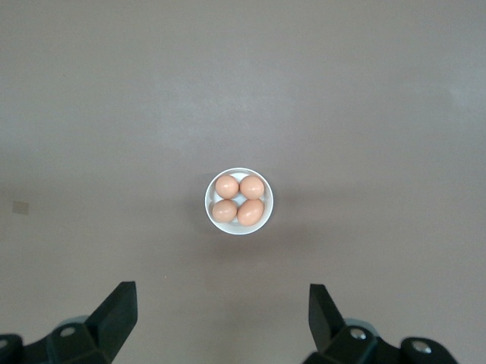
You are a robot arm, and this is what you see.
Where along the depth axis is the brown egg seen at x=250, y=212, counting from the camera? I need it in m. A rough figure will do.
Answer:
That's 0.51 m.
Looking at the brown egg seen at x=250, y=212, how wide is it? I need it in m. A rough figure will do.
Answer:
Just about 0.04 m.
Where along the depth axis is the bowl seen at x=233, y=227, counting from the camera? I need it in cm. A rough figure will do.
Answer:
The bowl seen at x=233, y=227 sits about 53 cm away.
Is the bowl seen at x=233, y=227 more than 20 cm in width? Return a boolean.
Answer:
false
